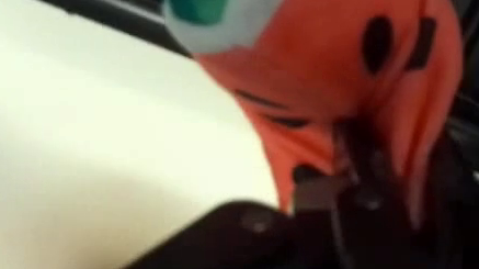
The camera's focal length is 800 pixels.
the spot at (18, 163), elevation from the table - 0.000 m.
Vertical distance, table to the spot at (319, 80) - 0.127 m.
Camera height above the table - 0.267 m.
